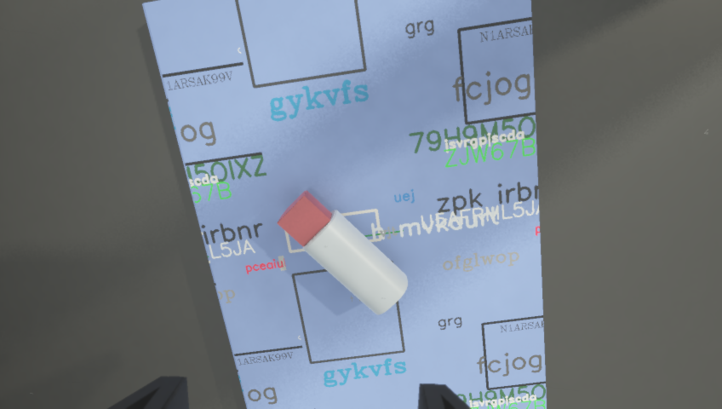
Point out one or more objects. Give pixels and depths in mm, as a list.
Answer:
- book (383, 157): 176 mm
- plug (345, 253): 166 mm

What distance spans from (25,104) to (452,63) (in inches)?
7.05

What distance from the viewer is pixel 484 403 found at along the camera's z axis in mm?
208

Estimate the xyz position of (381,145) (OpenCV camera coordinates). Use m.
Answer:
(0.008, -0.023, 0.175)

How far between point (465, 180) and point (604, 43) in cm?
8.0

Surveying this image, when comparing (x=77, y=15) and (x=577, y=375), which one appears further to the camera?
(x=577, y=375)

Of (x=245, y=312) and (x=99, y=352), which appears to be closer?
(x=245, y=312)

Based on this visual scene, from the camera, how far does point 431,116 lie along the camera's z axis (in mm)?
172

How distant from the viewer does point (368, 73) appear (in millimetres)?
167

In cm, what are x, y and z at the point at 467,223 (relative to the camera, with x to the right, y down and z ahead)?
(4.4, 0.8, 18.4)

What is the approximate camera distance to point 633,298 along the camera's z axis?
21.2cm

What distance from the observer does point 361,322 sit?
0.196 meters

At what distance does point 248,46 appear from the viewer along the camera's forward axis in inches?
6.50

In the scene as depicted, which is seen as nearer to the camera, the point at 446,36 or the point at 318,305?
the point at 446,36

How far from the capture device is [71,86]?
0.187 m

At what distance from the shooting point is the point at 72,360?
0.224 metres

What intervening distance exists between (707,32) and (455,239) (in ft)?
0.430

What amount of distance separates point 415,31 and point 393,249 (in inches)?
3.38
